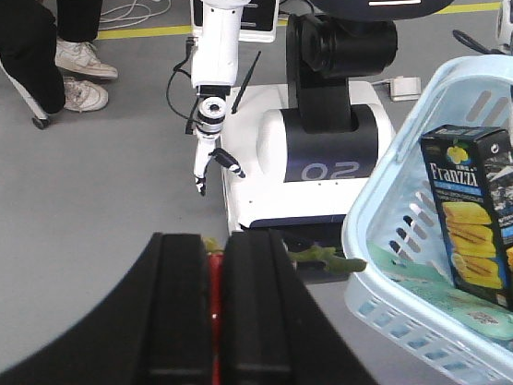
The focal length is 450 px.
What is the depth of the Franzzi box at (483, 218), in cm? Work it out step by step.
Physical span ≈ 16.3 cm
Edge pixels: (461, 127), (505, 307)
Apparent span = √((505 - 461)² + (307 - 127)²) = 185 px
Depth = focal length · physical span / apparent span = 450 · 16.3 / 185 = 39.6 cm
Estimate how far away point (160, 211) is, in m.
1.398
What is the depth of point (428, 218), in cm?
48.2
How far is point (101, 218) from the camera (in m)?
1.392
